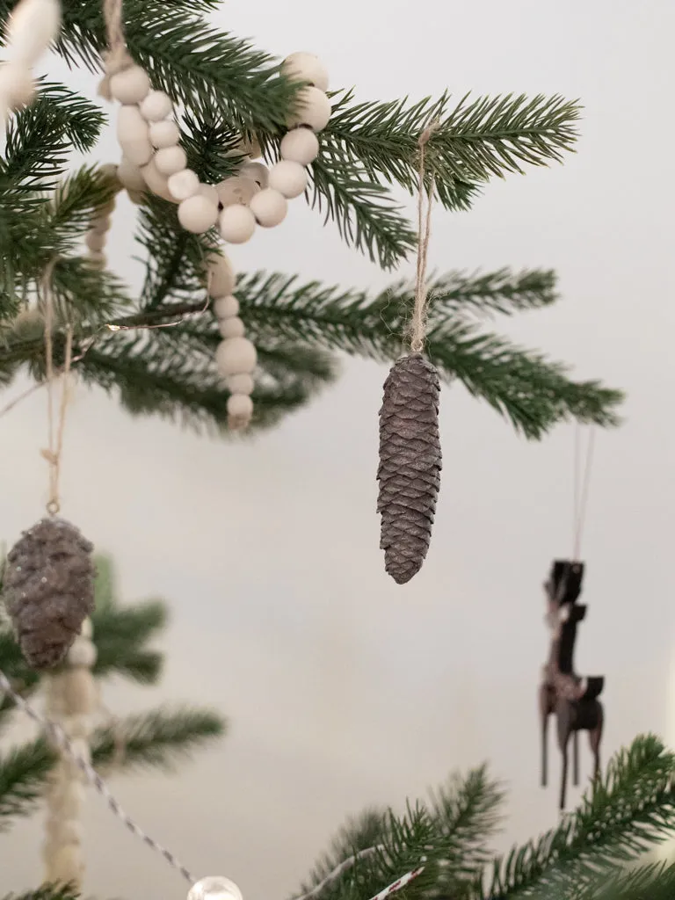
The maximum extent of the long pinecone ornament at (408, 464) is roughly 7.5 centimetres.
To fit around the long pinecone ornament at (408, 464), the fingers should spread 1.9 centimetres.
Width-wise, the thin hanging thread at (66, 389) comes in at 0.8 centimetres.
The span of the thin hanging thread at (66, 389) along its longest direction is 8.9 centimetres.
